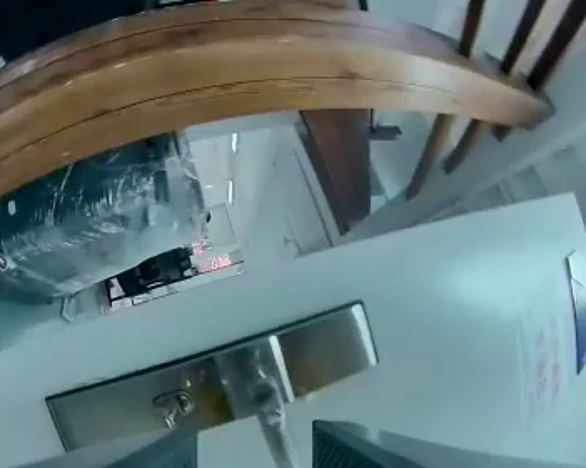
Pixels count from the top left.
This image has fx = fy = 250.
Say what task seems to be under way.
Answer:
The gripper seems to be reaching for a door handle, perhaps to open or close the door.
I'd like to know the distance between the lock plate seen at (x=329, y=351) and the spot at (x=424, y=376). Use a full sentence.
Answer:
The distance from the lock plate seen at (x=329, y=351) to the spot at (x=424, y=376) is 13 cm.
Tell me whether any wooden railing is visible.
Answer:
Yes, a curved brown one.
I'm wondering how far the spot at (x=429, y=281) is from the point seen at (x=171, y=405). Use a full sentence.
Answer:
The 3D distance between the point seen at (x=171, y=405) and the spot at (x=429, y=281) comes to 30 cm.
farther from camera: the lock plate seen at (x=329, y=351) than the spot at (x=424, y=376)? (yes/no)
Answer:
no
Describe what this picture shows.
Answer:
A gripper camera looks closely at a pale door with a metal plate and lever handle, with a curved wooden rail, dark wooden bars and a plastic-wrapped dark object beyond it.
